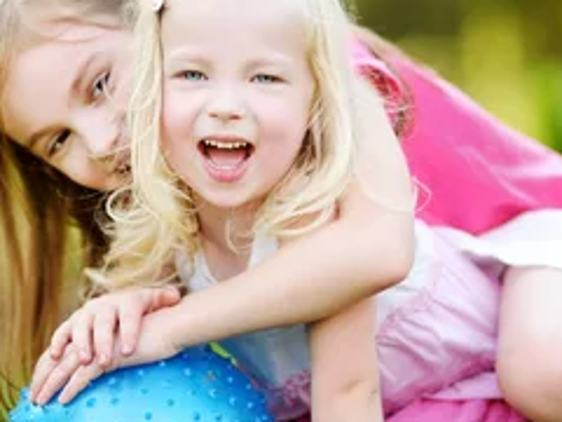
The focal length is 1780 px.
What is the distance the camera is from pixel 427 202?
154 inches

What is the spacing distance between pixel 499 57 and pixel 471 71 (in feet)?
1.28

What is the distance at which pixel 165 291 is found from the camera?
3.48 meters

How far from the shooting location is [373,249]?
3269mm

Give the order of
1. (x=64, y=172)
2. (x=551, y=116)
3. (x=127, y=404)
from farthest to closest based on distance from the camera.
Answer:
(x=551, y=116)
(x=64, y=172)
(x=127, y=404)

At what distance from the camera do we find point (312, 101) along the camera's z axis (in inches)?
134

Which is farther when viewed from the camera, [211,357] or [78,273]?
[78,273]

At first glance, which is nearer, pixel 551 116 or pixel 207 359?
pixel 207 359

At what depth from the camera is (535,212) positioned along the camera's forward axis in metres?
4.02

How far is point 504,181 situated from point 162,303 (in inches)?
37.1

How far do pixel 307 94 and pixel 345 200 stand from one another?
212mm

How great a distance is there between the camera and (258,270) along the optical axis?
3.31 m

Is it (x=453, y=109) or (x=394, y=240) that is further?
(x=453, y=109)

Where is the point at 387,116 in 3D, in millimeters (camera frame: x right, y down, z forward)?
(218, -195, 3645)

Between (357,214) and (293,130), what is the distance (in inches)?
7.8

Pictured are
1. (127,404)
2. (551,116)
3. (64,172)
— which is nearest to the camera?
(127,404)

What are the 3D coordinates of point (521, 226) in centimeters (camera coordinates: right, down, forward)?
(54, 3, 397)

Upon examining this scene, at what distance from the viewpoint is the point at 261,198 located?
348cm

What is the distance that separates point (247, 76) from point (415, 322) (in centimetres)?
68

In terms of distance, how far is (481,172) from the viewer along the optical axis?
4.00m

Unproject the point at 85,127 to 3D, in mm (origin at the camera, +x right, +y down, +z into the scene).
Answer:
(-409, -174, 3700)

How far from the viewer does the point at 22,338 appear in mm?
4062

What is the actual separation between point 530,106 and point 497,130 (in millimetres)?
6725
